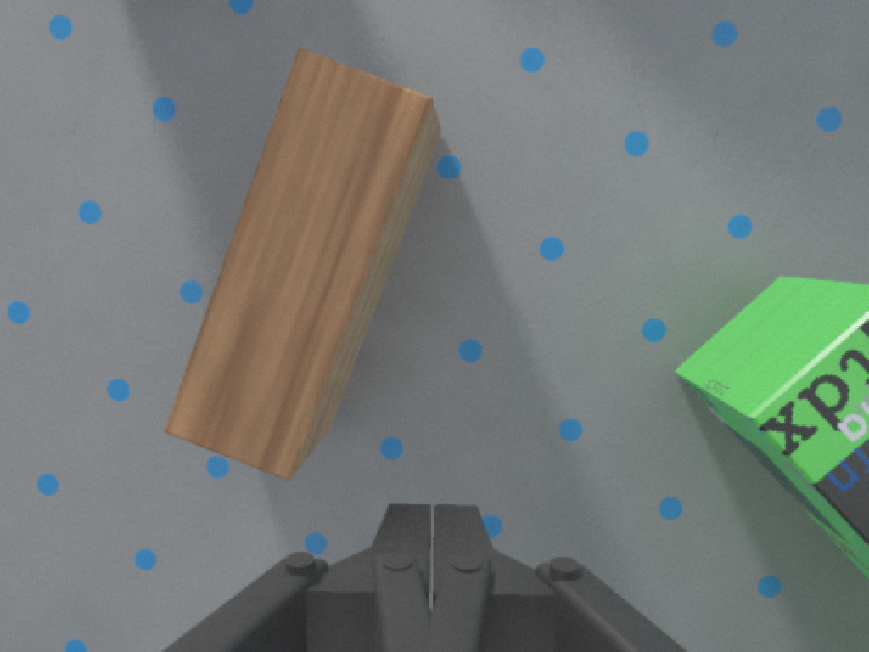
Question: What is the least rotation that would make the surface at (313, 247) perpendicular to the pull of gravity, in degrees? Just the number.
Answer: 0

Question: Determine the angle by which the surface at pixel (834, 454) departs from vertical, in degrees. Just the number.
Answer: 90

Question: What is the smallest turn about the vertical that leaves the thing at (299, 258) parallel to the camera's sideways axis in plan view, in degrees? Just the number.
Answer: 69

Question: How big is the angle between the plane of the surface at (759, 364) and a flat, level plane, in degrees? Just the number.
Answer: 90

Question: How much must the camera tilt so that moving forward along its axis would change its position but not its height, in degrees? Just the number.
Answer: 84

